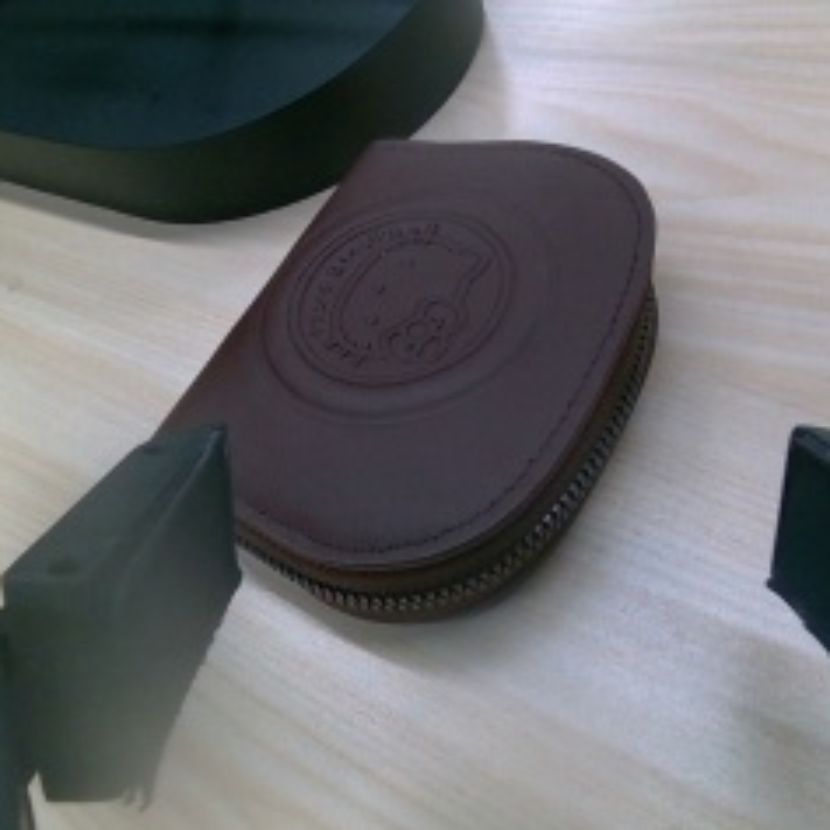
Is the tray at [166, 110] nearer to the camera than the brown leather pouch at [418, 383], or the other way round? the brown leather pouch
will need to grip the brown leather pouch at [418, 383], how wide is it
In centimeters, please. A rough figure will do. around 11 centimeters
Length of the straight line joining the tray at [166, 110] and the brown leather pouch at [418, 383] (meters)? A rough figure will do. around 0.19 meters
